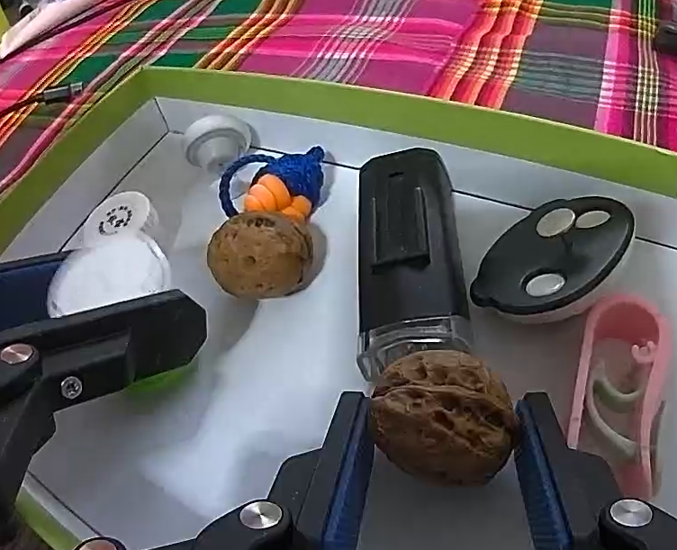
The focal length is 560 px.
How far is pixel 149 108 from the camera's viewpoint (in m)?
0.219

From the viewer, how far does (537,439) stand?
95 millimetres

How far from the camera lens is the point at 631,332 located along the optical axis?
0.114 m

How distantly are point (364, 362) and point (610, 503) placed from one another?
7.0 cm

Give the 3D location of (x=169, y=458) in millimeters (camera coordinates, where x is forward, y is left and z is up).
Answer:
(140, 47, -49)

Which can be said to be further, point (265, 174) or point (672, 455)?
point (265, 174)

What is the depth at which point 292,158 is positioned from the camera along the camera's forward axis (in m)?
0.173

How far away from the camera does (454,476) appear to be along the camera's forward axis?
3.95 inches

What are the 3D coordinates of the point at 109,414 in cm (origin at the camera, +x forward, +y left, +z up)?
(15.2, 6.9, -4.1)

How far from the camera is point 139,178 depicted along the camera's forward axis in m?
0.216

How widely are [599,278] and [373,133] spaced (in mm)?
87

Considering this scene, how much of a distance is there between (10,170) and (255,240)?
0.197m

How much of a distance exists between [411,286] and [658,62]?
169mm

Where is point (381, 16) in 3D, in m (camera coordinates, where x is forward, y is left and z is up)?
(0.264, -0.018, 0.133)

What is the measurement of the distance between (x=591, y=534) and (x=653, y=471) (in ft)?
0.151

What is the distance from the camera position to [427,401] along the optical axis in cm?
10.2

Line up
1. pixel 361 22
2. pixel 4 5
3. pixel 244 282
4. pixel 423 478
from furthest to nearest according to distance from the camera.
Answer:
1. pixel 4 5
2. pixel 361 22
3. pixel 244 282
4. pixel 423 478

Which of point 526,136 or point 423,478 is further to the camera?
point 526,136

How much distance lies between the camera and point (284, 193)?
0.546 feet

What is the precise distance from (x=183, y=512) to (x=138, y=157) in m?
0.149

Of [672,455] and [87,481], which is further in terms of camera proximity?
[87,481]

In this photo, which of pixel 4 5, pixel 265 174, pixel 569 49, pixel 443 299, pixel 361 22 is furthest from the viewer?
pixel 4 5

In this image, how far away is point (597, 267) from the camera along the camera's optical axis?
0.117 m
